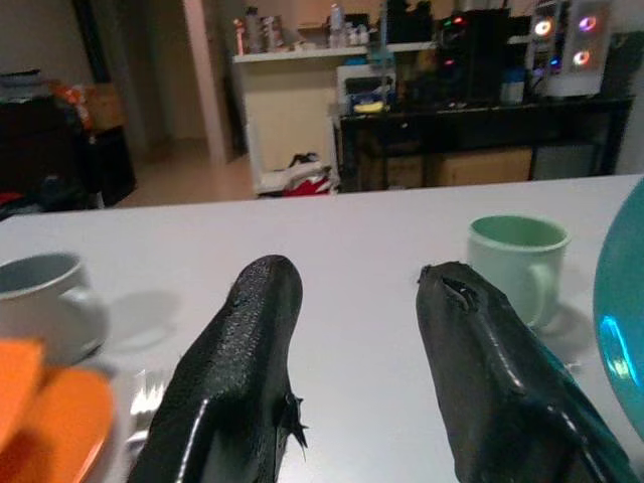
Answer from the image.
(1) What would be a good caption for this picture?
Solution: Two black gripper fingers reach over a white table set with tableware in a cluttered room.
(2) From this vantage point, how far off is the green mug located at [513, 256]? Use a full sentence.
Solution: Measured from the camera, the green mug located at [513, 256] is 32.5 cm away.
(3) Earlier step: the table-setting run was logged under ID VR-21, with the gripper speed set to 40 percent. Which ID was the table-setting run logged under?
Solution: VR-21
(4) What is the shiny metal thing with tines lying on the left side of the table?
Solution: A fork.
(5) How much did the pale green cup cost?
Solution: The photo can't tell me that.
